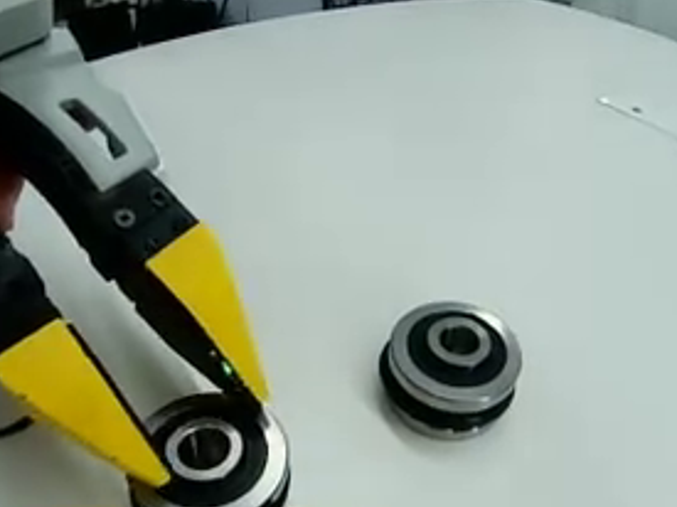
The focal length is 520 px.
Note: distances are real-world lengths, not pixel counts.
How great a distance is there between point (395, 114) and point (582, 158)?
0.437 ft

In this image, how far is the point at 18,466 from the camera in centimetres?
12.7

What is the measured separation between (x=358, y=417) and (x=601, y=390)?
8.8 centimetres

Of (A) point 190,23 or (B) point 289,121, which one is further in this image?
(A) point 190,23

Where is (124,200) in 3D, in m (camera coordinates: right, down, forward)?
(-0.055, -0.014, 0.126)

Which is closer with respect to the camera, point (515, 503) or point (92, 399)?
point (92, 399)

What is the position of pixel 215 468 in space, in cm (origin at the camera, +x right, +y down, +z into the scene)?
(-2.7, 5.1, 11.4)

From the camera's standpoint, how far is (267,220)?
0.801 feet

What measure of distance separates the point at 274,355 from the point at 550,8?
97.4 centimetres

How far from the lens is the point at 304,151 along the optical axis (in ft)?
1.004

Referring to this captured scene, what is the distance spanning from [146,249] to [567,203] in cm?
22.4

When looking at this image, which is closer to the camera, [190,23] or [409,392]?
[409,392]

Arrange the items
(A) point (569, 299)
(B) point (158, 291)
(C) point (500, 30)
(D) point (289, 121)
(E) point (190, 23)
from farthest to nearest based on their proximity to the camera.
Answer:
1. (E) point (190, 23)
2. (C) point (500, 30)
3. (D) point (289, 121)
4. (A) point (569, 299)
5. (B) point (158, 291)

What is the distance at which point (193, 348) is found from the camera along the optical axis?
0.130 m

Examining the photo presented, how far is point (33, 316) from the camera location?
0.102 m

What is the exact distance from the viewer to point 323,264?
0.215 m

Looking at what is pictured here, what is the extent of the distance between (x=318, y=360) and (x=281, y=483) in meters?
0.060

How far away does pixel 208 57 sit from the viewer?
1.662 feet

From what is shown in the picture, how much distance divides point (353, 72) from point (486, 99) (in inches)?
4.78

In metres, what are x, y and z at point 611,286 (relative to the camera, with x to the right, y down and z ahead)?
(0.122, 0.013, 0.207)

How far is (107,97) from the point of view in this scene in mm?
138

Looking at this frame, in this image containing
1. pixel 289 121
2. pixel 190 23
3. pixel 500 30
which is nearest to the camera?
pixel 289 121

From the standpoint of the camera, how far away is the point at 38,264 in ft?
0.697
